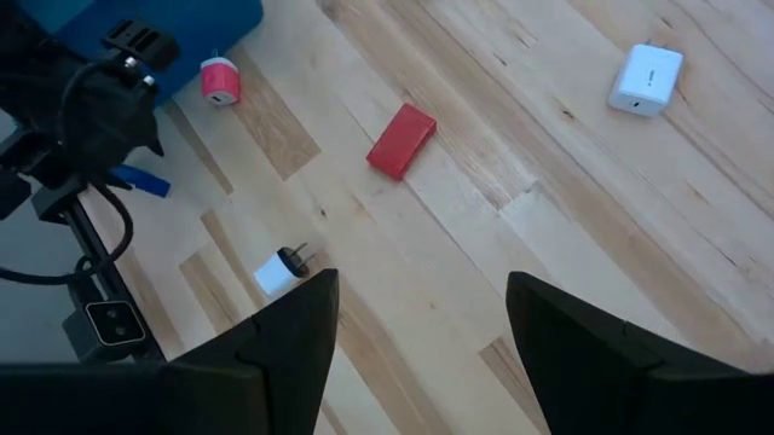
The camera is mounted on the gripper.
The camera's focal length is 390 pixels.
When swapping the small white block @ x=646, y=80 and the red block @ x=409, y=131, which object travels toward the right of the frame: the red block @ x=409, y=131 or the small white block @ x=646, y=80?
the red block
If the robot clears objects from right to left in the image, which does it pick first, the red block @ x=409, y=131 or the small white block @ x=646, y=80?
the small white block
